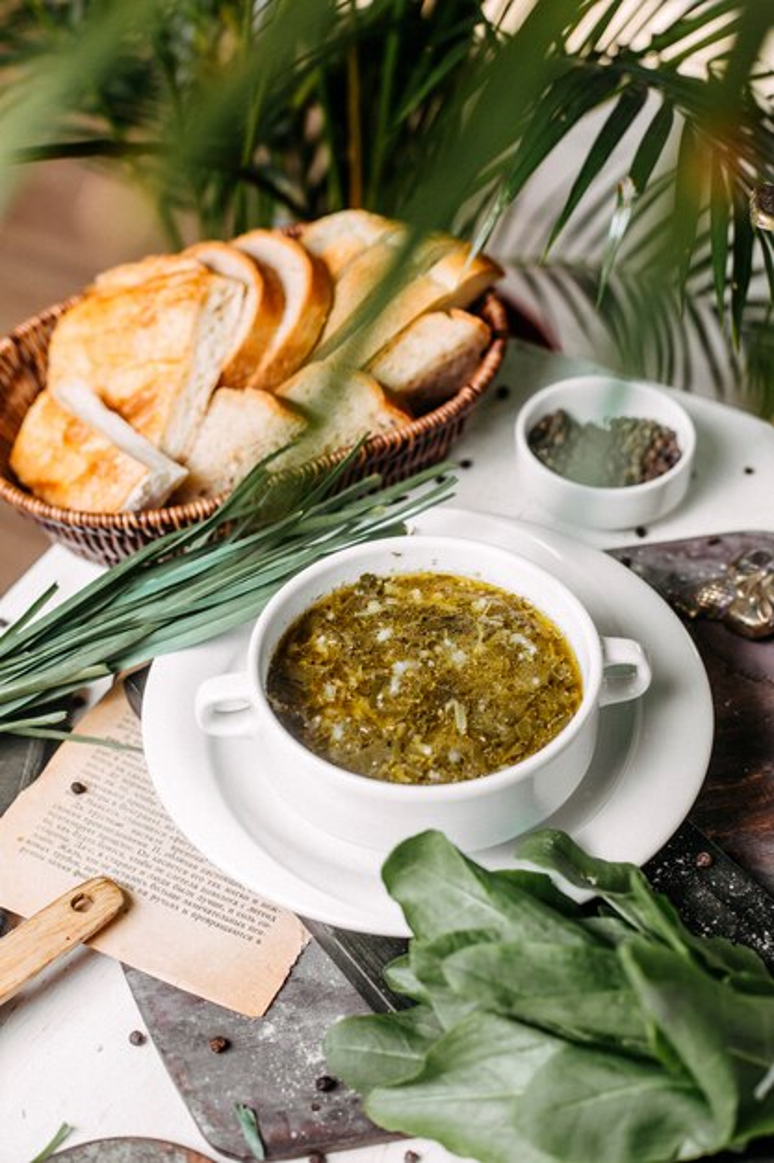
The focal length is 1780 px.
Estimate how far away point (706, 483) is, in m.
0.865
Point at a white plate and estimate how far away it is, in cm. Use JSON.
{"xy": [344, 872], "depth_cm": 64.5}
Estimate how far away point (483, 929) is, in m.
0.579
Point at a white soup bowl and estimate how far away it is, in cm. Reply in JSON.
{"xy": [422, 803], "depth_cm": 62.4}
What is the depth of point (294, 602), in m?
0.701
